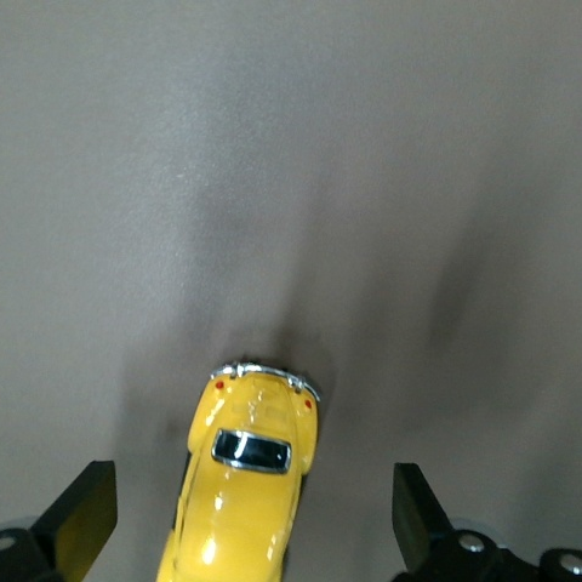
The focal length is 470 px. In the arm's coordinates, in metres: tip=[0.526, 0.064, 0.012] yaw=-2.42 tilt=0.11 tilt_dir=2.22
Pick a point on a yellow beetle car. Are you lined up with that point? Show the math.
Yellow beetle car: pixel (254, 427)
Where the gripper would land: (256, 473)
Gap right in the picture: about 0.000 m
Gap up in the picture: about 0.021 m
Picture right, in the arm's axes = (cos(yaw), sin(yaw)) = (cos(-2.42), sin(-2.42)) = (-0.751, -0.661)
Picture up, in the arm's axes = (-sin(yaw), cos(yaw)) = (0.661, -0.751)
Move = gap right * picture right + gap up * picture up = 0.000 * (-0.751, -0.661) + 0.021 * (0.661, -0.751) = (0.014, -0.016) m
New position = tip + move = (0.526, 0.064) + (0.014, -0.016) = (0.540, 0.048) m
Distance to move = sqrt(0.014^2 + (-0.016)^2) = 0.021 m
Lined up (within 0.02 m)? 0.021 >= 0.02, so no
